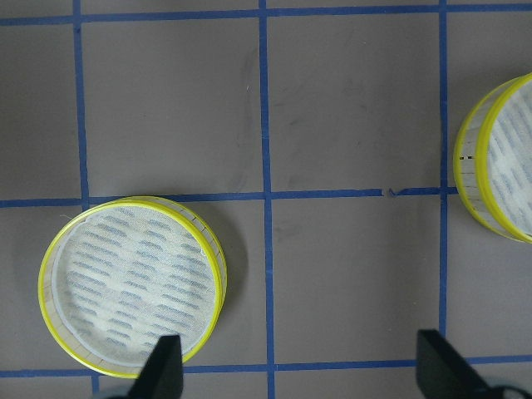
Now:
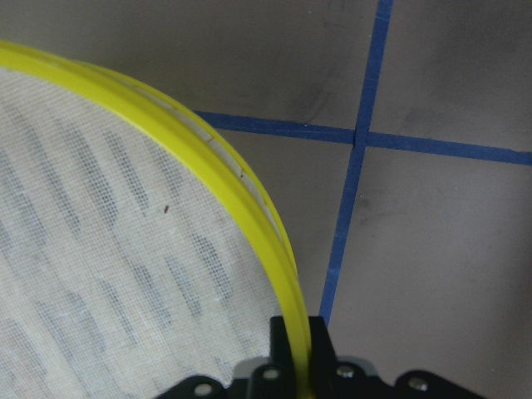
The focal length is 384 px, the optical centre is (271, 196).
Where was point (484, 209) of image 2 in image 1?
[348, 225]
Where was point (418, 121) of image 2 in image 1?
[296, 183]
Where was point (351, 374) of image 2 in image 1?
on the gripper
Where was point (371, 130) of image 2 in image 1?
[272, 190]
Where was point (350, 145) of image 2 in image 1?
[263, 200]
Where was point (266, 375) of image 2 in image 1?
on the gripper
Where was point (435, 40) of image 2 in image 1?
[294, 142]
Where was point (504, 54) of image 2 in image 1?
[333, 143]
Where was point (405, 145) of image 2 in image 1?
[292, 196]
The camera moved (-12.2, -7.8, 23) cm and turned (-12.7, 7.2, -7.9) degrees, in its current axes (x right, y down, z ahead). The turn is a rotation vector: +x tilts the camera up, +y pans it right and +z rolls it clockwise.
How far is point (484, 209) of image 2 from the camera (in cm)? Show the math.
In image 1: (348, 225)
Lens distortion: small
With the camera's turn undone = (348, 225) rotated by (12.7, -7.2, 7.9) degrees = (300, 147)
Parallax in x = 300 - 484 = -184 px
Pixels from centre = 300 - 271 = 29 px
Depth = (focal length * move right - pixels from centre * move ahead) / parallax = (384 * (-12.2) - 29 * 23) / (-184) = (-4684.8 - 667) / (-184) = -5351.8 / (-184) = 29.1 cm
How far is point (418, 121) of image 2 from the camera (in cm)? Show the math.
In image 1: (296, 183)
Lens distortion: small
With the camera's turn undone = (296, 183) rotated by (12.7, -7.2, 7.9) degrees = (255, 96)
Parallax in x = 255 - 418 = -163 px
Pixels from centre = 255 - 271 = -16 px
Depth = (focal length * move right - pixels from centre * move ahead) / parallax = (384 * (-12.2) - (-16) * 23) / (-163) = (-4684.8 - (-368)) / (-163) = -4316.8 / (-163) = 26.5 cm
